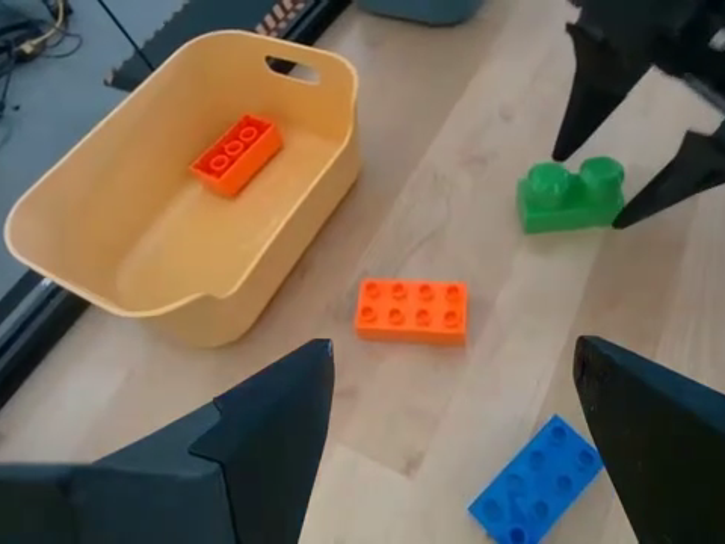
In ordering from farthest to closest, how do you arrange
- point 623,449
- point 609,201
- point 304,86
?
point 304,86
point 609,201
point 623,449

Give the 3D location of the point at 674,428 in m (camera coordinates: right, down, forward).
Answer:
(0.046, 0.023, 0.067)

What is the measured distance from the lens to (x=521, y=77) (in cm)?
38.6

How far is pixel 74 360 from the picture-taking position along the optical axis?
0.333 m

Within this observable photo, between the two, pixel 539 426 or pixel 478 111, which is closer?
pixel 539 426

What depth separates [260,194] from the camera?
0.374m

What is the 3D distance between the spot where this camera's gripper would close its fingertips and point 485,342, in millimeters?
180

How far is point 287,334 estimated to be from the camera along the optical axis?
0.308m

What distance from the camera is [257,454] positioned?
0.068 meters

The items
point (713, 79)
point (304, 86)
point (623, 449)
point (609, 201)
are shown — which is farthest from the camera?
point (304, 86)

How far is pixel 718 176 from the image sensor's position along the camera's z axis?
0.743 ft

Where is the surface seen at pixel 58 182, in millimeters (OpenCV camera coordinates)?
(-179, -53, 307)

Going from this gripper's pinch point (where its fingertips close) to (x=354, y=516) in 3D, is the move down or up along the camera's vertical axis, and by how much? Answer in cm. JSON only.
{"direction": "down", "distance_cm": 10.3}

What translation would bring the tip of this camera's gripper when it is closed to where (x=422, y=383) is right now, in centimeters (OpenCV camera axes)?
(1.3, 4.3, 16.6)

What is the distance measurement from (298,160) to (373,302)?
0.151 metres

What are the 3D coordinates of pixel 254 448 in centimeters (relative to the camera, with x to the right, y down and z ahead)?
(-1.4, 2.4, 6.7)

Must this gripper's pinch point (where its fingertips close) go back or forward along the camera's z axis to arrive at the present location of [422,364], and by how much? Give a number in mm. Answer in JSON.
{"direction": "forward", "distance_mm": 172}

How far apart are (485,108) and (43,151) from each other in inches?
74.30

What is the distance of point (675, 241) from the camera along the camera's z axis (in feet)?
0.940

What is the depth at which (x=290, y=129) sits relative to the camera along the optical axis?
15.35 inches

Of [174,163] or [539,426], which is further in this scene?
[174,163]

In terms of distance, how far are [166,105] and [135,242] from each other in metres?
0.099

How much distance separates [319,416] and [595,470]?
7.40 inches

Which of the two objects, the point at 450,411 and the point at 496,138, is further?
the point at 496,138

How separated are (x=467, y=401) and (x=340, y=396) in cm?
7.2

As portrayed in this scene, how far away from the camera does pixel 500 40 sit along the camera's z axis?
0.414m

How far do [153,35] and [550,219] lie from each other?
2.195 metres
